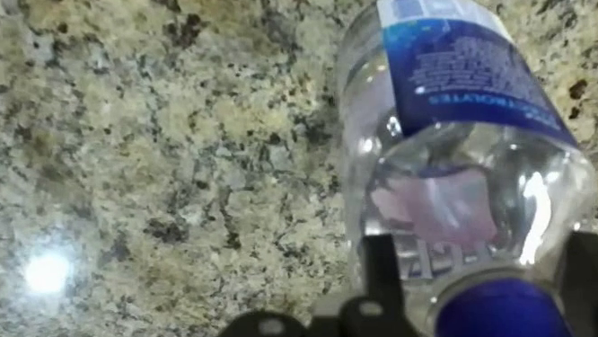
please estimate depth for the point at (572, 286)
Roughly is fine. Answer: Depth: 0.15 m.
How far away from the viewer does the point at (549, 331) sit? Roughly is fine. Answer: It's roughly 0.13 m from the lens.
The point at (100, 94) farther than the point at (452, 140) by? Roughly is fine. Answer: The point at (100, 94) is farther by 0.13 m.
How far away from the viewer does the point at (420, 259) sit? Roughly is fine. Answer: Close to 0.16 m.
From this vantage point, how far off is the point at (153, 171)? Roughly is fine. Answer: It's about 0.31 m away.
